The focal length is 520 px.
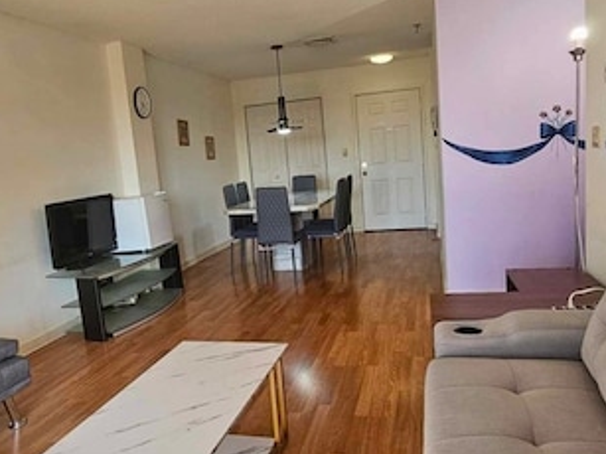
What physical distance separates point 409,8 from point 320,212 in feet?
10.8

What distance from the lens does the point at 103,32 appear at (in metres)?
4.35

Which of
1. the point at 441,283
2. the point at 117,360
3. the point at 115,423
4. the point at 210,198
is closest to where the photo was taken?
the point at 115,423

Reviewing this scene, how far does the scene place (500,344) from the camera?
76.7 inches

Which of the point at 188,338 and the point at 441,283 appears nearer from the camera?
the point at 188,338

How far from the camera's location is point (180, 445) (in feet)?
4.94

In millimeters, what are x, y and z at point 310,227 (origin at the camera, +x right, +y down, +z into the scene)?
(67, 10, 5418)

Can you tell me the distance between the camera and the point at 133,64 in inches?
193

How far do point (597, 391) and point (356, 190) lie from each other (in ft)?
19.5

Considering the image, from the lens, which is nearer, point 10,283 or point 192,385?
point 192,385

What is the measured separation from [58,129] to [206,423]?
327cm

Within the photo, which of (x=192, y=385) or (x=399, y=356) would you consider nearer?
(x=192, y=385)

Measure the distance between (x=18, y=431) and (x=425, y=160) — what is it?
19.5 ft

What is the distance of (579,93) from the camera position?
11.8ft

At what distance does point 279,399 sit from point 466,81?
271 cm

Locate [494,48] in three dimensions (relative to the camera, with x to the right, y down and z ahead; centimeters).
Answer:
(134, -126, 373)

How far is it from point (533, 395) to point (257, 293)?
11.0ft

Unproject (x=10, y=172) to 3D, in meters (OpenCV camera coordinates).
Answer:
(-2.05, -0.38, 3.56)

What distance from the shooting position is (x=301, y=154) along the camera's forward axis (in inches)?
297

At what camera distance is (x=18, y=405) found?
2.79 metres

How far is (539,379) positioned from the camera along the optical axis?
1738 millimetres

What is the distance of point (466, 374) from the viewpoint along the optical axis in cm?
181

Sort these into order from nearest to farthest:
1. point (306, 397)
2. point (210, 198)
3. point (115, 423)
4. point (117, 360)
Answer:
1. point (115, 423)
2. point (306, 397)
3. point (117, 360)
4. point (210, 198)
